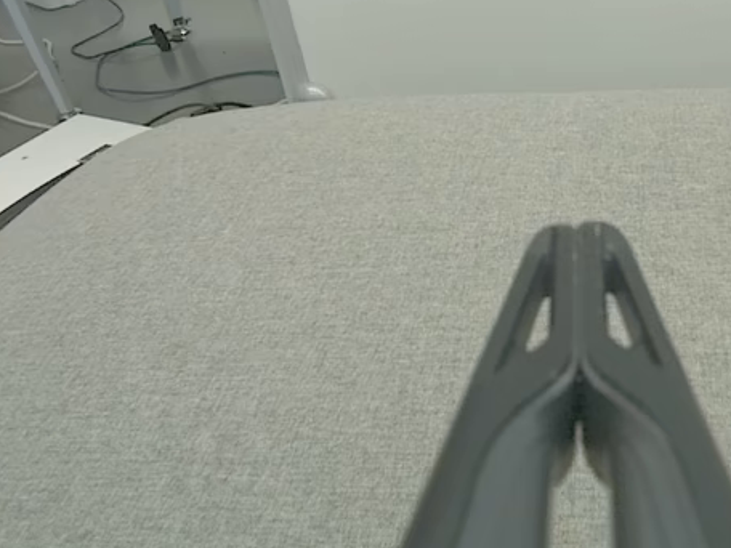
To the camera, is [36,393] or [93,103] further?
[93,103]

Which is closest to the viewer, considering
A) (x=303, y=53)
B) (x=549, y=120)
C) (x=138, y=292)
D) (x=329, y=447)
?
(x=329, y=447)

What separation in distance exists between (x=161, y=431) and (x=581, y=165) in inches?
8.52

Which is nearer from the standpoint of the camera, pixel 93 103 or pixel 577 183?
pixel 577 183

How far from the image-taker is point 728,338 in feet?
0.864

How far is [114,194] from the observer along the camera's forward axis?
1.531 feet

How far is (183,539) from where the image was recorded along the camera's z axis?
269 millimetres

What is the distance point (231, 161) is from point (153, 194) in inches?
1.74

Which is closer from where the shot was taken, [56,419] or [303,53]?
[56,419]

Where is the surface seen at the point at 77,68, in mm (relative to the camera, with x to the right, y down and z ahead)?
(-550, -409, 1648)

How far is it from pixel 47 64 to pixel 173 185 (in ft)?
3.550

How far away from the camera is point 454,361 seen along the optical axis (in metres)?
0.293

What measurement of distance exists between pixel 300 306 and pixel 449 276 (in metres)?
0.062

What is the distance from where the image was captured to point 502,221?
34.8 cm

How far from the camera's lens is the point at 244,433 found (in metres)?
0.293

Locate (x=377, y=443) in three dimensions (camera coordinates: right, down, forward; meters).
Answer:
(0.005, 0.056, 0.274)

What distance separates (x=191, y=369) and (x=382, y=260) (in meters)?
0.086

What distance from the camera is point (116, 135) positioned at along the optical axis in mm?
983

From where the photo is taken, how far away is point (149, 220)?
0.428 m

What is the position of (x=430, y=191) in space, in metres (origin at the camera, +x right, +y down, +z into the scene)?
(0.032, -0.041, 0.382)

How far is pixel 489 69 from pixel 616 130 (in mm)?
334

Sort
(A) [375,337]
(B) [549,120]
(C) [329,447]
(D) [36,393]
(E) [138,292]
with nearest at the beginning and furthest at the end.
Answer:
1. (C) [329,447]
2. (A) [375,337]
3. (D) [36,393]
4. (E) [138,292]
5. (B) [549,120]

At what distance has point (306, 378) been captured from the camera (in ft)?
1.000
